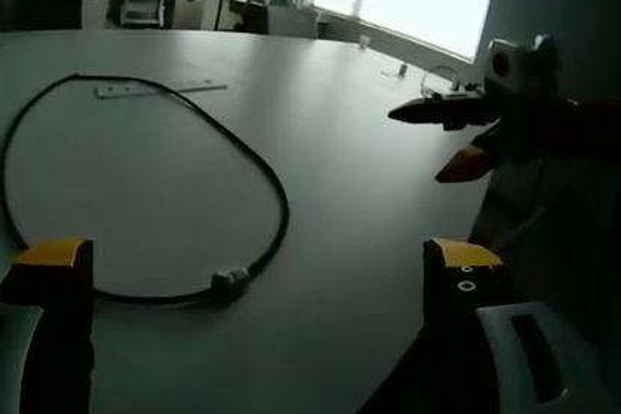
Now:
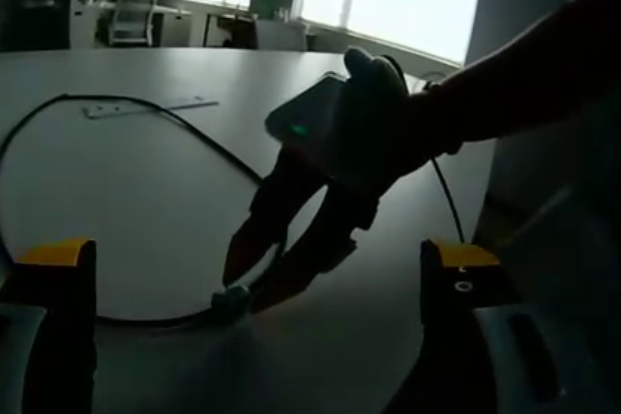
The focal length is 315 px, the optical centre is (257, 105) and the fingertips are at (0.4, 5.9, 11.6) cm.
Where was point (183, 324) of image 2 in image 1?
[183, 302]
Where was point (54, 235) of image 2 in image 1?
[61, 217]
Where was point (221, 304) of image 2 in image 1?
[220, 285]
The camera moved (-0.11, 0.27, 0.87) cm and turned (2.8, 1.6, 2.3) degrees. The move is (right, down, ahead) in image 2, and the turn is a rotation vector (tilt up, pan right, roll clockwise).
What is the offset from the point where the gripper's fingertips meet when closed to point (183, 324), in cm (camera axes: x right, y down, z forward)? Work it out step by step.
Same point in image 1: (183, 302)
Lens distortion: too large to triangulate
Depth by eye ≈ 19.6 cm
Right of the camera ≈ -5.8 cm
Down from the camera ≈ 16.9 cm
Offset = (right, down, depth) - fingertips = (-5.8, 16.9, 19.6) - (0.4, 5.9, 11.6) = (-6.2, 11.0, 8.0) cm
Would closing now pinch that exact spot? no
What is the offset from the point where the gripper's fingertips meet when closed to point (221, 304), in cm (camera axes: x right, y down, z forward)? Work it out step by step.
Same point in image 1: (220, 285)
Lens distortion: too large to triangulate
Depth by eye ≈ 20.8 cm
Right of the camera ≈ -2.8 cm
Down from the camera ≈ 15.5 cm
Offset = (right, down, depth) - fingertips = (-2.8, 15.5, 20.8) - (0.4, 5.9, 11.6) = (-3.2, 9.6, 9.2) cm
Would closing now pinch that exact spot? no
